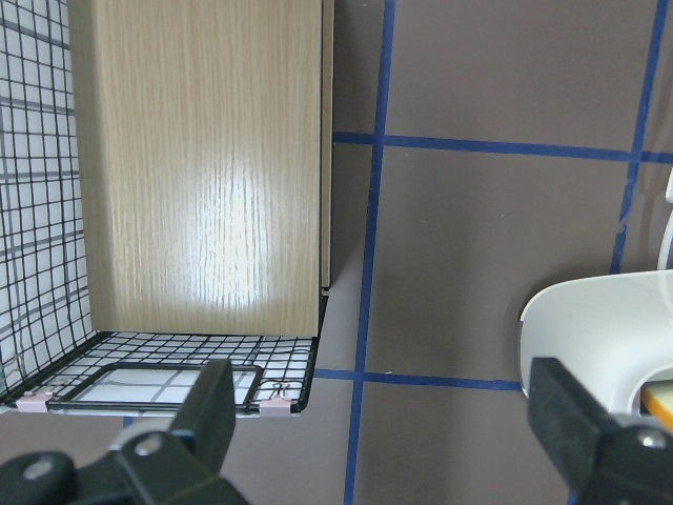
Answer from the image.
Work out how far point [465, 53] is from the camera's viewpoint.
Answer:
Roughly 45.3 cm.
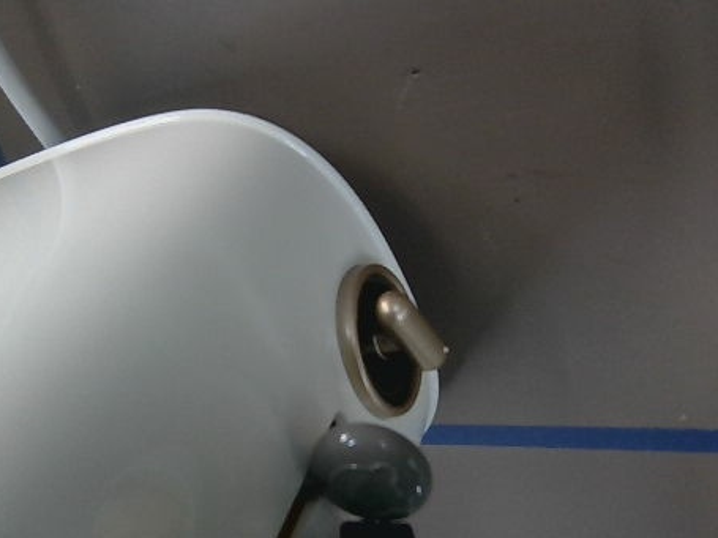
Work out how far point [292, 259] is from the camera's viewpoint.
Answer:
Roughly 16.7 cm.
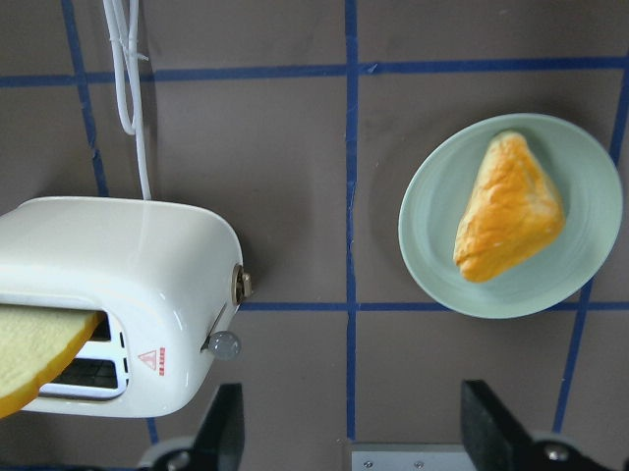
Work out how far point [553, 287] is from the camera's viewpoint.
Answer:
Roughly 44.5 cm.
